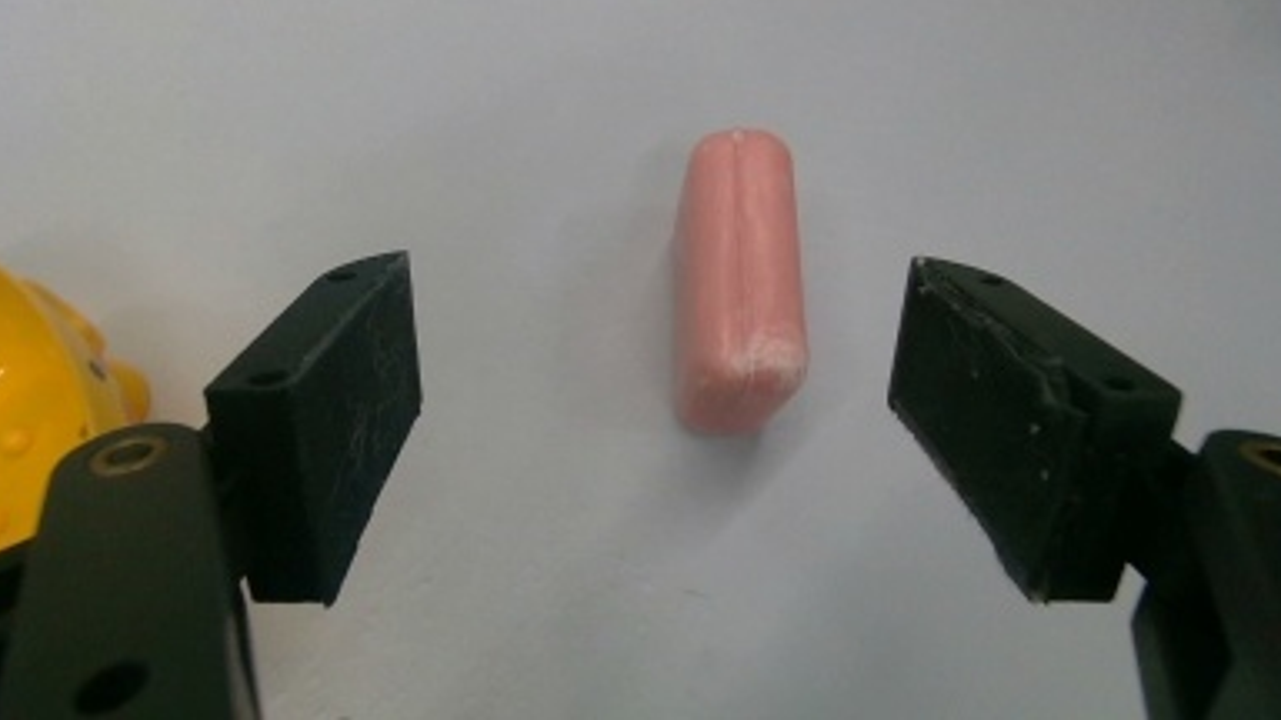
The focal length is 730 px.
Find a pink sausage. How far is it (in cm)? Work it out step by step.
Location: (742, 325)
Edge pixels: (679, 282), (799, 280)
Apparent size = sqrt((799 - 679)^2 + (282 - 280)^2) = 120 px
True size: about 3.2 cm
Depth = focal length * true size / apparent size = 730 * 3.2 / 120 = 19.5 cm
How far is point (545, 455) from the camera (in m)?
0.220
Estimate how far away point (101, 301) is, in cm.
23.7
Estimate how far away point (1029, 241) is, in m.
0.252
